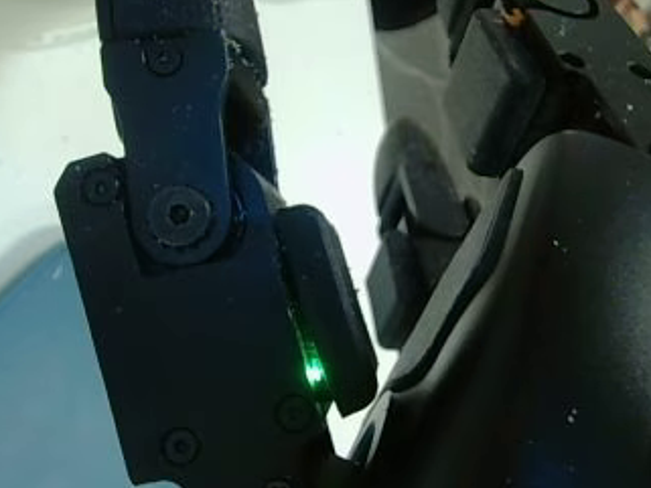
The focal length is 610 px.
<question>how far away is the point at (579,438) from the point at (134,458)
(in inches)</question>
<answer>The straight-line distance between the point at (134,458) and the point at (579,438) is 2 inches.</answer>
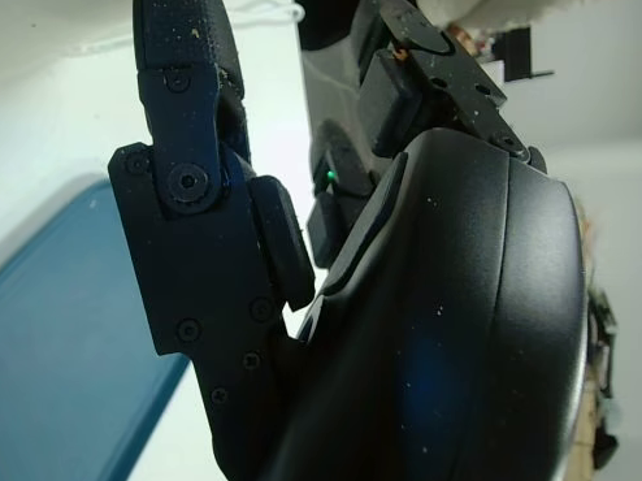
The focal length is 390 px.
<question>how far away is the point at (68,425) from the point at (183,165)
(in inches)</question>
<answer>The straight-line distance between the point at (183,165) and the point at (68,425) is 11 inches.</answer>
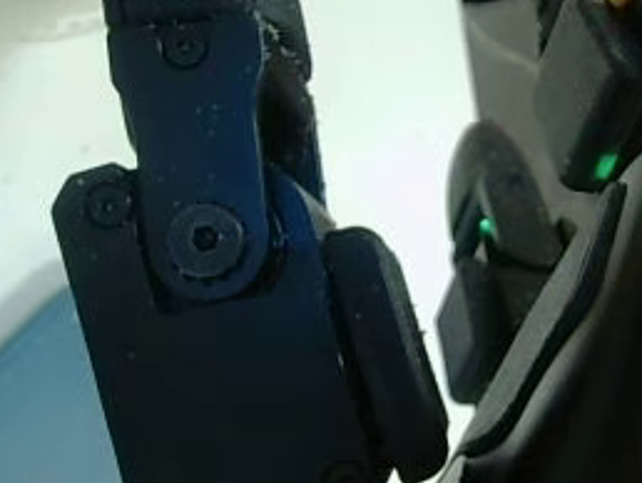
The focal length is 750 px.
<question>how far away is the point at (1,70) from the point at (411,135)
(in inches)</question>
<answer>The straight-line distance between the point at (411,135) and the point at (1,70) is 11 inches.</answer>
